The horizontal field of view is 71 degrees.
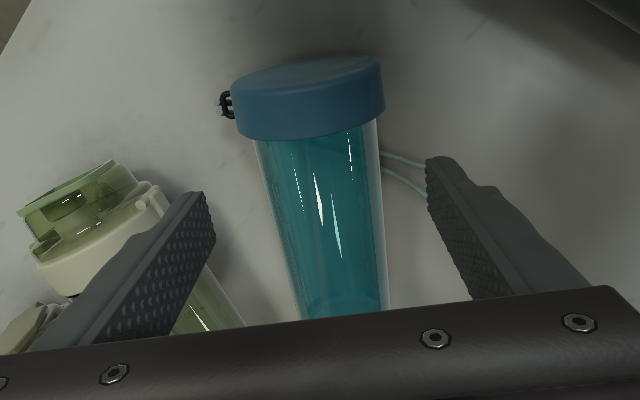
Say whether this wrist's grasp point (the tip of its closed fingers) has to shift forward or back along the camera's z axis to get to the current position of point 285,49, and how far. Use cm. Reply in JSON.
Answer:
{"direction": "forward", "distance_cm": 7.5}

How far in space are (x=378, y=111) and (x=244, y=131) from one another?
66 millimetres

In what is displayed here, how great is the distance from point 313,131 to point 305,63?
6.4cm

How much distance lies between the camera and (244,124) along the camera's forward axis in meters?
0.21

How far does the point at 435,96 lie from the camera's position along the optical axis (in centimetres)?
26.9

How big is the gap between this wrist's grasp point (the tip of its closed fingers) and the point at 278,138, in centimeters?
3.8

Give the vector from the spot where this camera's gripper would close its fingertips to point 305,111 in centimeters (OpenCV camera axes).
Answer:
(-0.5, -3.9, 1.0)

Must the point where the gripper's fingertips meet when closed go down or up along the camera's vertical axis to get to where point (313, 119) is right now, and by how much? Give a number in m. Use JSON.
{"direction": "up", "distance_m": 0.036}

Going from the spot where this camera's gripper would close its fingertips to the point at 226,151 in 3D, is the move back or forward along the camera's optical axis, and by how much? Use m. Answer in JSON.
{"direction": "forward", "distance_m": 0.100}

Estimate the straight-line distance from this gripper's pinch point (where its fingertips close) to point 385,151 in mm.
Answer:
108

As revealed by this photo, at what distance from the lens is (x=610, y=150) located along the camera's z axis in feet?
0.92

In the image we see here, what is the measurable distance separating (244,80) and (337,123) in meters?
0.06

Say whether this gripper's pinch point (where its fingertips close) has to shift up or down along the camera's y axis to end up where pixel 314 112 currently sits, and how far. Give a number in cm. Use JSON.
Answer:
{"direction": "up", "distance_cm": 3.9}

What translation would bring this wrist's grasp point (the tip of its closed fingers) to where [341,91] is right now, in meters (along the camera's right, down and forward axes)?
(0.011, -0.048, 0.010)

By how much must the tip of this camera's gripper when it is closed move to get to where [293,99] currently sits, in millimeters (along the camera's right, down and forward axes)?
(-10, -44, 8)

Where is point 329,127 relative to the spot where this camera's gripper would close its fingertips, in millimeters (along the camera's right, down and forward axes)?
(6, -33, 13)

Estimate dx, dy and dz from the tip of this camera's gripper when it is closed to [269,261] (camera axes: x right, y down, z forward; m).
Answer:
(-0.034, 0.043, 0.130)

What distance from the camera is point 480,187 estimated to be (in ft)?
0.46

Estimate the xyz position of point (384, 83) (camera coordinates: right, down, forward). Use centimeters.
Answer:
(3.9, -7.0, 26.7)

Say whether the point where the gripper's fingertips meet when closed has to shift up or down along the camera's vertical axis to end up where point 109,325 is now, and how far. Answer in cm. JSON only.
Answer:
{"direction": "down", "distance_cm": 2.9}
